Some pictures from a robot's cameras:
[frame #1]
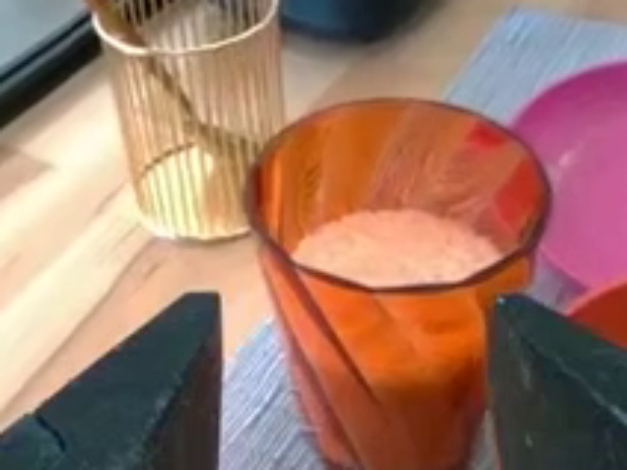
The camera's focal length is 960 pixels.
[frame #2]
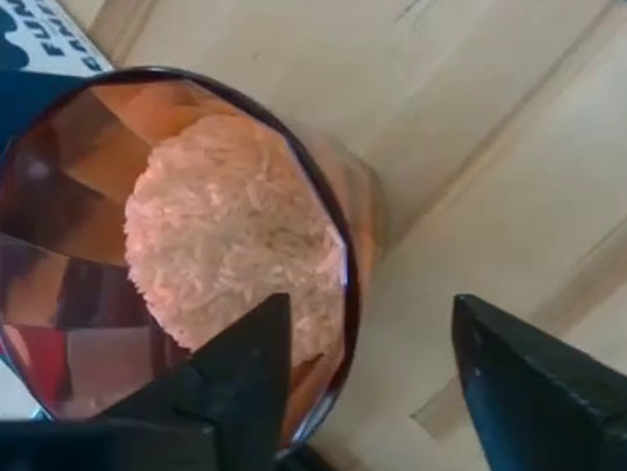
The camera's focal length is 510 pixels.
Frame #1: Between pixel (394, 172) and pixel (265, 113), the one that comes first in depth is pixel (394, 172).
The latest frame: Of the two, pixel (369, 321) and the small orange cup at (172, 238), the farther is pixel (369, 321).
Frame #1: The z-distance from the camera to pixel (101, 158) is 49 cm.
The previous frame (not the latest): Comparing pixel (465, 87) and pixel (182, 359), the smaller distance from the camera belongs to pixel (182, 359).
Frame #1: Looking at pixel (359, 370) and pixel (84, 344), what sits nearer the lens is pixel (359, 370).
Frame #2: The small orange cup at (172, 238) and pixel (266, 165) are 3 cm apart.
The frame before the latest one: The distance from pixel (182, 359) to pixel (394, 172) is 24 cm.
